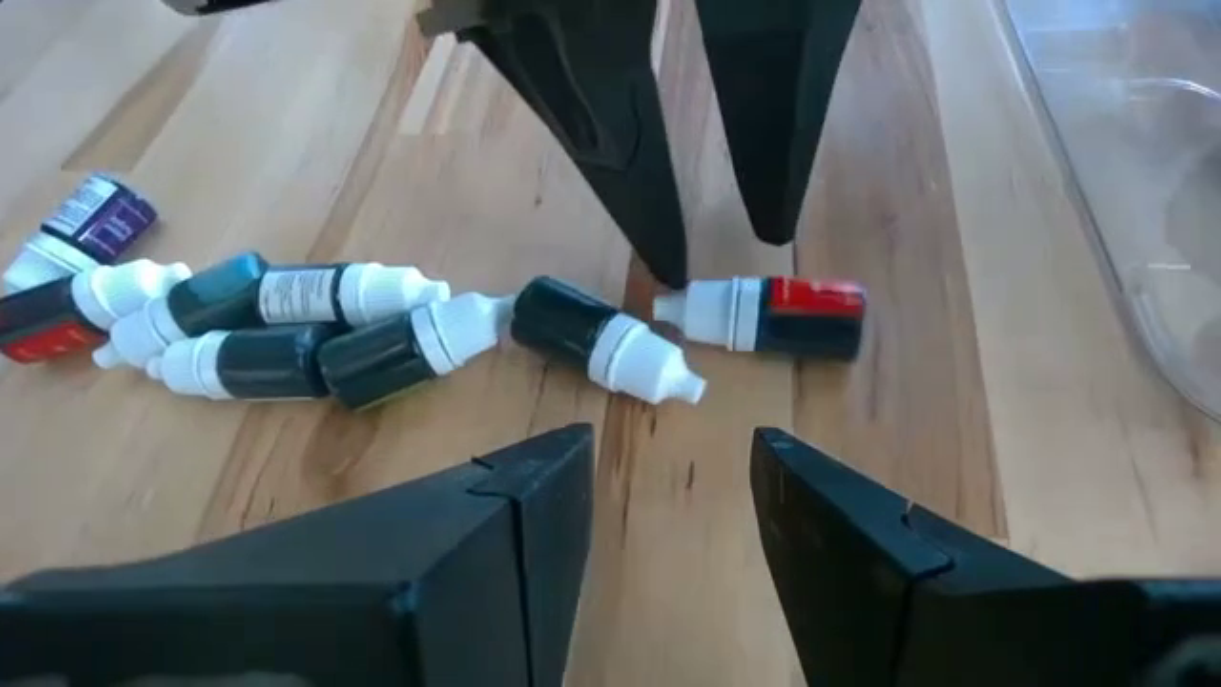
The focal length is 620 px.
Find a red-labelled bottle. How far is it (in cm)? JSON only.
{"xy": [783, 315], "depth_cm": 14.7}
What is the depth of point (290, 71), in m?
0.240
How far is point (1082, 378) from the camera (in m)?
0.145
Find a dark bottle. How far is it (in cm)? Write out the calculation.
Location: (590, 334)
Edge pixels: (515, 300), (701, 393)
Size in the image = √((701 − 515)² + (393 − 300)²) = 208 px
Actual size ≈ 5.1 cm
Depth = focal length × actual size ÷ size in the image = 620 × 5.1 ÷ 208 = 15.2 cm
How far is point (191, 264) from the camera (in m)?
0.195
